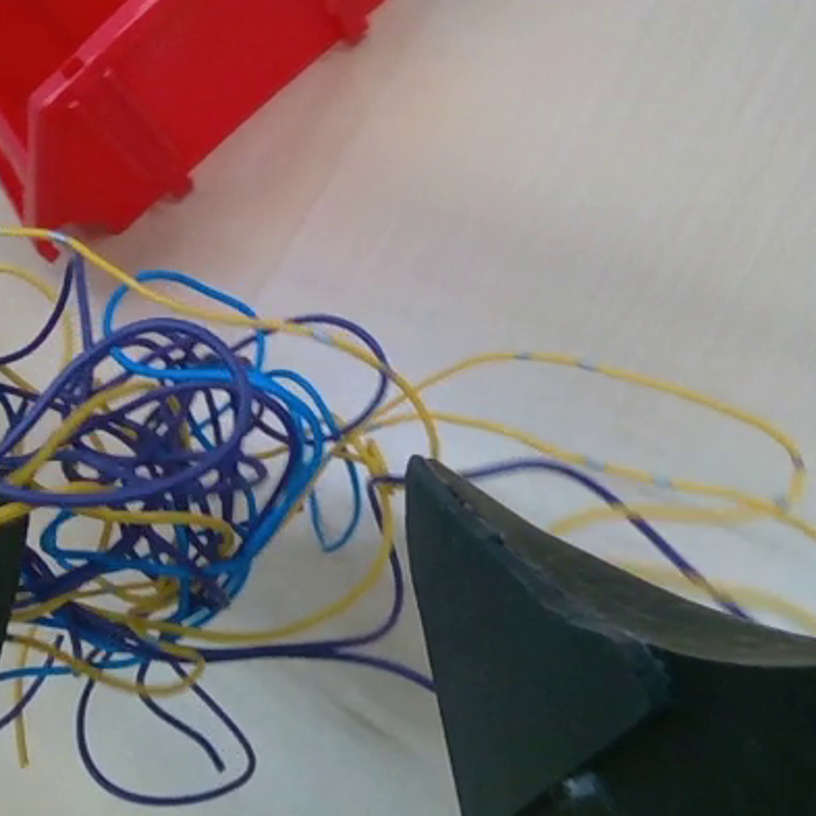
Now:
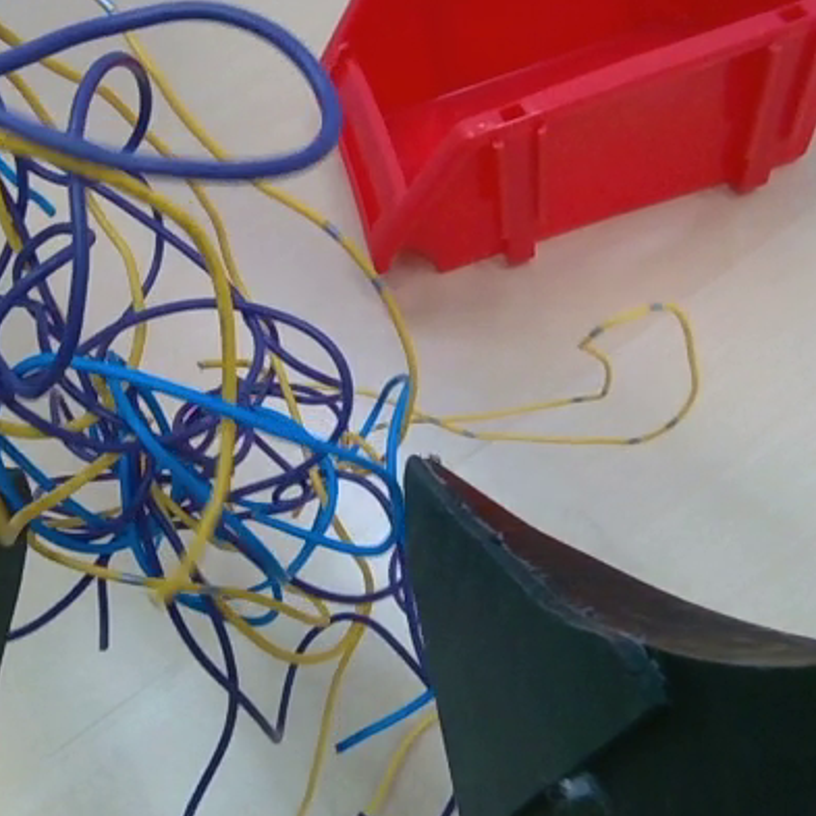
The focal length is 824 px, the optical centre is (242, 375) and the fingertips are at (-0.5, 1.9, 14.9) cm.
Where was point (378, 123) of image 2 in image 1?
out of view
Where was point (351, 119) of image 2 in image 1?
out of view
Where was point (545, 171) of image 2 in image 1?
[140, 107]
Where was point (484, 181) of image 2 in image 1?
[92, 139]
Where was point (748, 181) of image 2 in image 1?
[352, 31]
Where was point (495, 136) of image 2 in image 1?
[66, 96]
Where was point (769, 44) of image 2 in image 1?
out of view
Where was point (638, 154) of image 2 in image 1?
[229, 52]
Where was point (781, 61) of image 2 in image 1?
out of view
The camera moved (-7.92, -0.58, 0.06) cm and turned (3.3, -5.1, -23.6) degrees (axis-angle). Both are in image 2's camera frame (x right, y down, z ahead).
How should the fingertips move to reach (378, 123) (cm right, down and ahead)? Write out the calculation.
In image 1: out of view, so can't triangulate
Depth: about 33.2 cm
Right of the camera = (x - centre x) * depth / focal length = (378 - 242) * 33.2 / 824 = 5.5 cm
Down from the camera = (y - centre y) * depth / focal length = (123 - 375) * 33.2 / 824 = -10.2 cm
Offset = (right, down, depth) - fingertips = (5.5, -10.2, 33.2) - (-0.5, 1.9, 14.9) = (6.0, -12.1, 18.3) cm
Between the fingers? no
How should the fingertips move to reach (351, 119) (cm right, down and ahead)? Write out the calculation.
In image 1: out of view, so can't triangulate
Depth: about 35.2 cm
Right of the camera = (x - centre x) * depth / focal length = (351 - 242) * 35.2 / 824 = 4.7 cm
Down from the camera = (y - centre y) * depth / focal length = (119 - 375) * 35.2 / 824 = -10.9 cm
Offset = (right, down, depth) - fingertips = (4.7, -10.9, 35.2) - (-0.5, 1.9, 14.9) = (5.2, -12.8, 20.3) cm
Between the fingers? no
